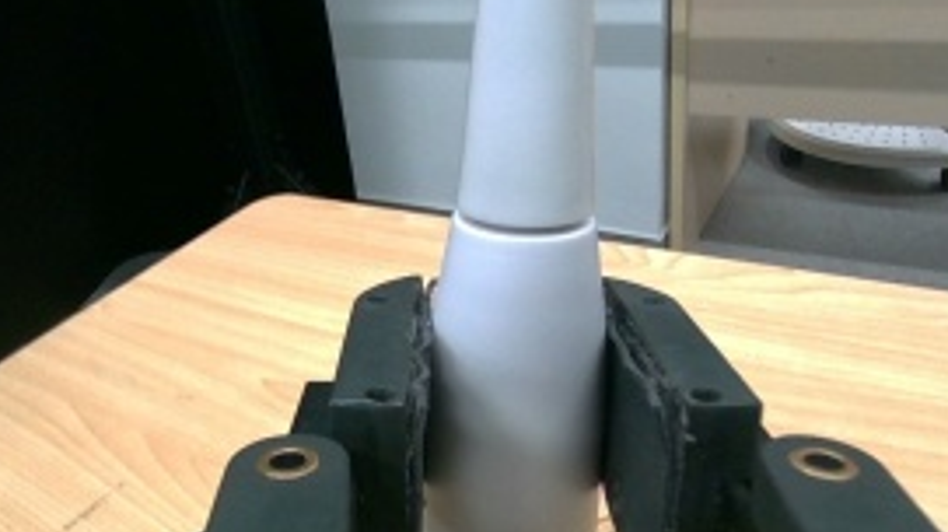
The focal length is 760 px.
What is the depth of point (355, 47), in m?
1.558
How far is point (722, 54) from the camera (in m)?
1.236
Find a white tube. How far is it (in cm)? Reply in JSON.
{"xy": [519, 295], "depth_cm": 8.7}
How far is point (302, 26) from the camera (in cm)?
137.5
